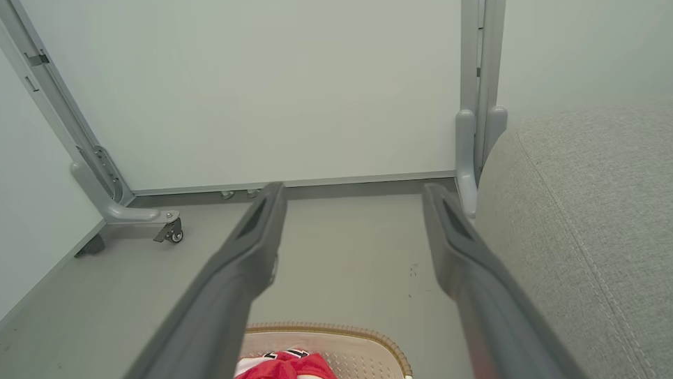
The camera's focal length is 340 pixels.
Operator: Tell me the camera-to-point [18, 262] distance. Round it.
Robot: The estimated depth of point [18, 262] from the camera is 71cm.
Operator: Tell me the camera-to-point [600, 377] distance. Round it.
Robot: The estimated depth of point [600, 377] from the camera is 23cm.
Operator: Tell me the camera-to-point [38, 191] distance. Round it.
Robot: The estimated depth of point [38, 191] from the camera is 75cm.
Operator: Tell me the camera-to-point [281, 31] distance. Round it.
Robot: The estimated depth of point [281, 31] from the camera is 69cm.
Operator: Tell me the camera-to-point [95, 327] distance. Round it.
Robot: The estimated depth of point [95, 327] from the camera is 75cm.
